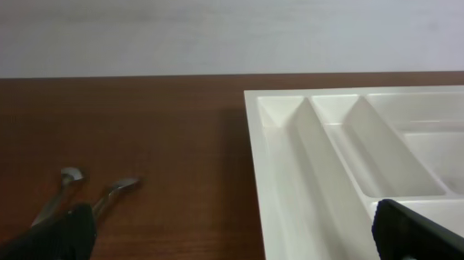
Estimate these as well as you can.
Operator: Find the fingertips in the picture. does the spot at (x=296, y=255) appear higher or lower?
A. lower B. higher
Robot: A
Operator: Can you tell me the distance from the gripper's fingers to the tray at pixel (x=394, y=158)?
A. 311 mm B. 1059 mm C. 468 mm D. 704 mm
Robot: A
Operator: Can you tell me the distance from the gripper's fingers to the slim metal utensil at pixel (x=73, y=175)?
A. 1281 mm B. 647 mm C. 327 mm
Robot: C
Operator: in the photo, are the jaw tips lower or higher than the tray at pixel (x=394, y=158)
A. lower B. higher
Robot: A
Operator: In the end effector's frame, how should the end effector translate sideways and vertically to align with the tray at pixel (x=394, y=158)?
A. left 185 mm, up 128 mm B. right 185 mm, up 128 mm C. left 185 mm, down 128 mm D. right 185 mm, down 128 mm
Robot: D
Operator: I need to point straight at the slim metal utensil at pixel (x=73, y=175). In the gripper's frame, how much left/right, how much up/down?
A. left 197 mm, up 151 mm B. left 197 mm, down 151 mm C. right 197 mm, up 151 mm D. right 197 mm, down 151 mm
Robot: B
